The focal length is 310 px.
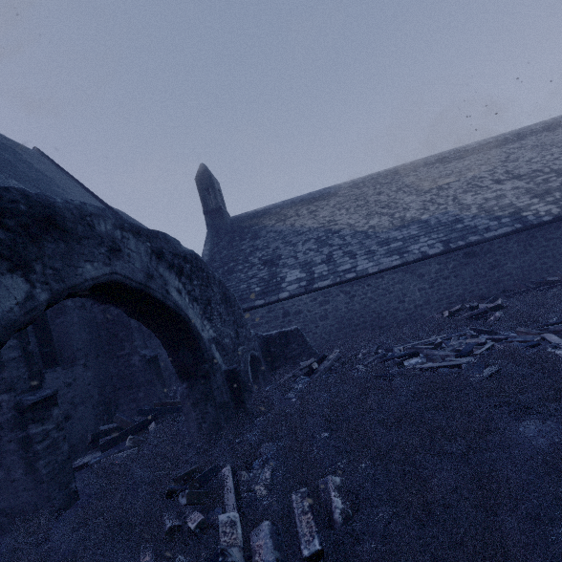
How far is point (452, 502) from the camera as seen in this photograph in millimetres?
2840

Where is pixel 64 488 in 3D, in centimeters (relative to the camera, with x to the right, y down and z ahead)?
(-413, 397, 593)

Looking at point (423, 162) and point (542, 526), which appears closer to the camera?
point (542, 526)

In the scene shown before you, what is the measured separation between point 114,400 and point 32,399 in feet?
14.8

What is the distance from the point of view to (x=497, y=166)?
16.8 metres

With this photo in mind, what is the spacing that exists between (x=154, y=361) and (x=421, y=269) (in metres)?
11.2

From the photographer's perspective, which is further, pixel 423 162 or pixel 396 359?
pixel 423 162

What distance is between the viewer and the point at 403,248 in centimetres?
1372

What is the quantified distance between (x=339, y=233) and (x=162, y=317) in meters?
11.6

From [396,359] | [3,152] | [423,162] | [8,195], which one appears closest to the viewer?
[8,195]

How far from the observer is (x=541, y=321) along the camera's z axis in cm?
765

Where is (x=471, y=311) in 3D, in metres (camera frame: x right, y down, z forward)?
(6.89, 1.09, 10.86)

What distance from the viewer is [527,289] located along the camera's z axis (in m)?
11.9

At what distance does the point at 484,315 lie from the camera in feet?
31.8

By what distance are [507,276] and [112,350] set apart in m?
15.6

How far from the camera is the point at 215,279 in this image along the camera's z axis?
334 inches

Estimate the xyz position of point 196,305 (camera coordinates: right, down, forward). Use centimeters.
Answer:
(-191, 55, 697)

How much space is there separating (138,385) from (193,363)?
15.0ft

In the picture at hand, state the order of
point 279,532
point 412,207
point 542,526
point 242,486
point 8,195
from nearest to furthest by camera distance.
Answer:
1. point 542,526
2. point 279,532
3. point 8,195
4. point 242,486
5. point 412,207

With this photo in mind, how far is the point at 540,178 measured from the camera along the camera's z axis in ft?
48.6

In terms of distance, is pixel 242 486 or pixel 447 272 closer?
pixel 242 486

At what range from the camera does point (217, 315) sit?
7.94m

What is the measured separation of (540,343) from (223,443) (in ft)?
24.1
